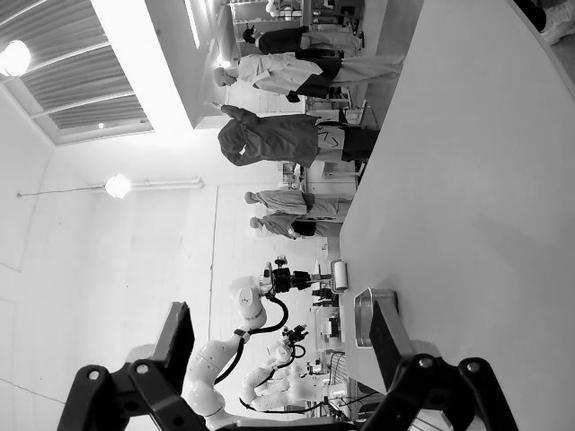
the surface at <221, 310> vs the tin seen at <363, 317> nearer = tin seen at <363, 317>
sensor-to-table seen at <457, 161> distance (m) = 0.38
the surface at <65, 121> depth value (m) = 4.23
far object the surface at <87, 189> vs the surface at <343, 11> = surface at <87, 189>
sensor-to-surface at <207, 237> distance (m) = 5.11
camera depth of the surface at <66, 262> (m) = 4.12
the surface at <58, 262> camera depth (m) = 3.93
